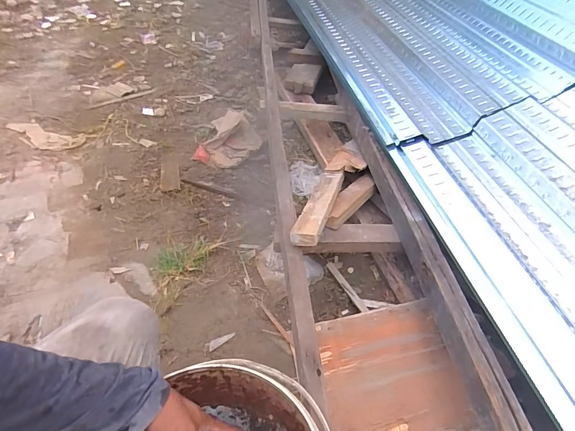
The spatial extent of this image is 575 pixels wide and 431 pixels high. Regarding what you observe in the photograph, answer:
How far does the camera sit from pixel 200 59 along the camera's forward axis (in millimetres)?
1865

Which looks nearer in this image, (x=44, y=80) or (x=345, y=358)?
(x=345, y=358)

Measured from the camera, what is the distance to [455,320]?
698 mm

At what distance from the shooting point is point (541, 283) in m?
0.73

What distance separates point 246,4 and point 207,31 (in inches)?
16.38

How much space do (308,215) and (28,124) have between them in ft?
3.94

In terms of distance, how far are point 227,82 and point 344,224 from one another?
1.09 meters

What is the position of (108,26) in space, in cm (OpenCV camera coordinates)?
(-96.0, -102.8, 208.6)

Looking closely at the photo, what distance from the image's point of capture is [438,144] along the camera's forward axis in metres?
1.04

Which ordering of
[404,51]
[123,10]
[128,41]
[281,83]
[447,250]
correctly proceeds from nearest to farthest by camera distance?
1. [447,250]
2. [404,51]
3. [281,83]
4. [128,41]
5. [123,10]

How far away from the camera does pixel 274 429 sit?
1.968ft

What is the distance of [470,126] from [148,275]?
0.99m

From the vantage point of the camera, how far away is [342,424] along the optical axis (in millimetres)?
774

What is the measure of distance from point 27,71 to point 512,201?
1896mm

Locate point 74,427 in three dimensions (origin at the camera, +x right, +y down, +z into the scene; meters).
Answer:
(-0.224, 0.226, 0.419)

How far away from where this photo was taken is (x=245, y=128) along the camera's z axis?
1.44 meters

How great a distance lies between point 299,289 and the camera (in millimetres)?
742

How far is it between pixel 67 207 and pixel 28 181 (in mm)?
195

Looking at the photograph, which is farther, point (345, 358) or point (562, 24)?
point (562, 24)

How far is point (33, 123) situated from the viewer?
1.44m

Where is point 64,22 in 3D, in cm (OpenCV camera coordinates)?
(-120.0, -105.0, 211.0)

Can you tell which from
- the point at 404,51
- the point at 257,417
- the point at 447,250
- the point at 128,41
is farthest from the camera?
the point at 128,41

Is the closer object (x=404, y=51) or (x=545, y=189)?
(x=545, y=189)
